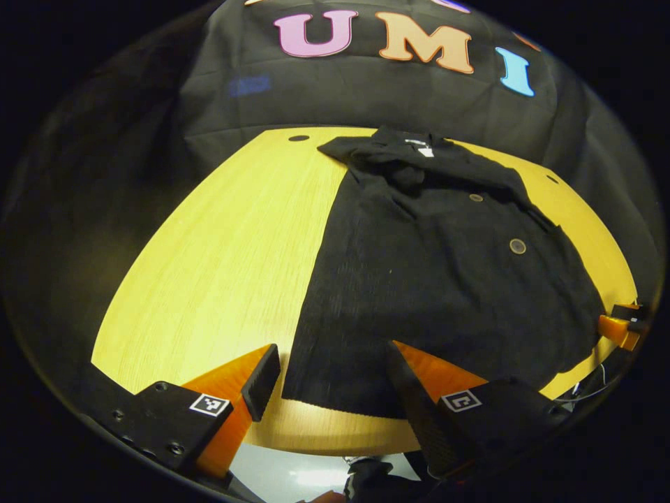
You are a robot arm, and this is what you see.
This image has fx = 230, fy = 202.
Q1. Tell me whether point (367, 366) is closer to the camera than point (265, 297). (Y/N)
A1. Y

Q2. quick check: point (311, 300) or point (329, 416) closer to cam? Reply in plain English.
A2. Point (329, 416) is closer to the camera.

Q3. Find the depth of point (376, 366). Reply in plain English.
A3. 12.7cm or so.

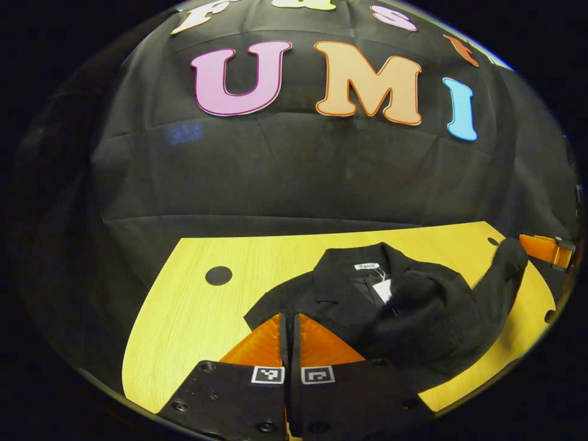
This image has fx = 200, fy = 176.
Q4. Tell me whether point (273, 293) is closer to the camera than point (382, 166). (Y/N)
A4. Y

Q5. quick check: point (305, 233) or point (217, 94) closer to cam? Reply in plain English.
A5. Point (217, 94) is closer to the camera.

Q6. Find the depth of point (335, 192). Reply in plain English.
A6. 54.5cm or so.

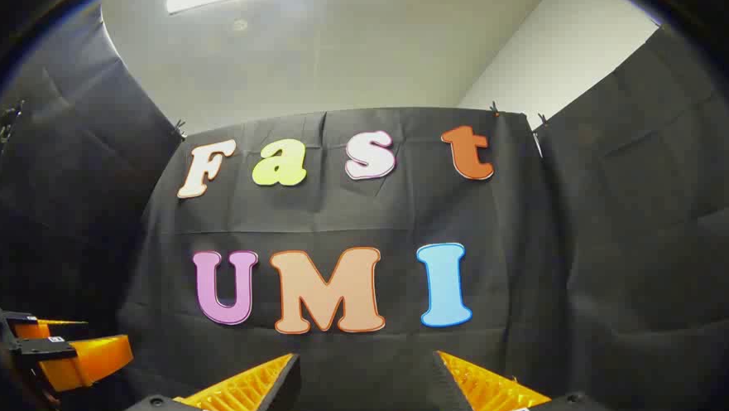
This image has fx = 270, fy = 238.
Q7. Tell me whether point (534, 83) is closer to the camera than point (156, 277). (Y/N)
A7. N

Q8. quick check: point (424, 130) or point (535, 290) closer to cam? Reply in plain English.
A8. Point (535, 290) is closer to the camera.

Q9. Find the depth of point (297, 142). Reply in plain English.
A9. 109.8cm or so.

